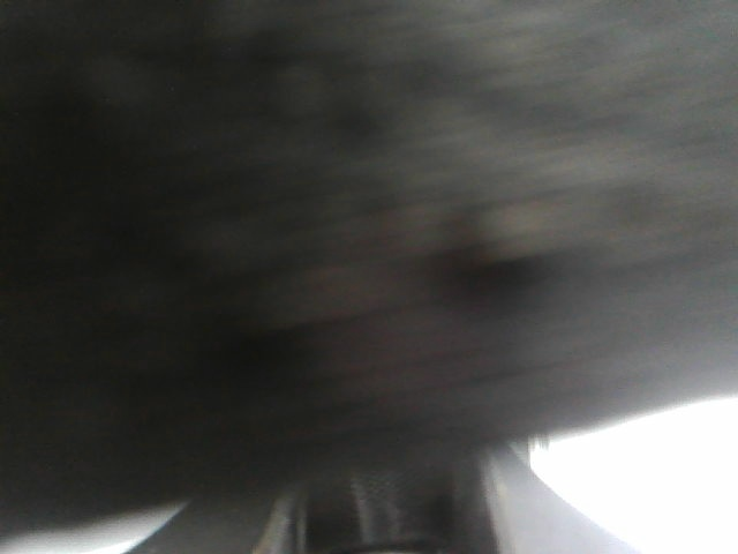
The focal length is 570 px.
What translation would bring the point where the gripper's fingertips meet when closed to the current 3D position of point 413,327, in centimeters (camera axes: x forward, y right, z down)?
(-2.0, 0.5, -2.1)

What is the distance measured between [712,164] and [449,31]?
5.4 cm

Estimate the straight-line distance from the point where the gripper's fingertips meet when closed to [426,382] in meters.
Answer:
0.026

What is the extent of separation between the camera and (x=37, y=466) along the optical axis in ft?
0.290

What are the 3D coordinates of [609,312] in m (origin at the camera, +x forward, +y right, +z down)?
(0.101, 0.043, 0.009)

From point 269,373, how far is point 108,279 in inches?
1.18

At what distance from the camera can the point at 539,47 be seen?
0.105 meters

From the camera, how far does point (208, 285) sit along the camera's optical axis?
93 mm

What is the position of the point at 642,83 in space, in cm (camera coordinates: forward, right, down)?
(10.5, 5.1, -3.3)

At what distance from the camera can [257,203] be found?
0.095m

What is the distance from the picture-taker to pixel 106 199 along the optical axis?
9.3cm

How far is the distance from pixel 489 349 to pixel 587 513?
1.27 inches

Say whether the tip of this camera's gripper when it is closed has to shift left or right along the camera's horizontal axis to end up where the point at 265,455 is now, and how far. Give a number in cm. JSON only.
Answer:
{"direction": "left", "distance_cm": 1.9}

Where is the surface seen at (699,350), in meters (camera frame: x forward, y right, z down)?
(0.101, 0.059, 0.015)

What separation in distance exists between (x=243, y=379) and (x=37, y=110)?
0.181 ft

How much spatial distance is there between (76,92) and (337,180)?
45 millimetres

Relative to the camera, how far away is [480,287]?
0.325 feet

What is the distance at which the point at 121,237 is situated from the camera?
0.093 m

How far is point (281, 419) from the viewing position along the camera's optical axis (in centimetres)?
9.1

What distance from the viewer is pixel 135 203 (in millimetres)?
94

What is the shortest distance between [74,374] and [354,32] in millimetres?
74
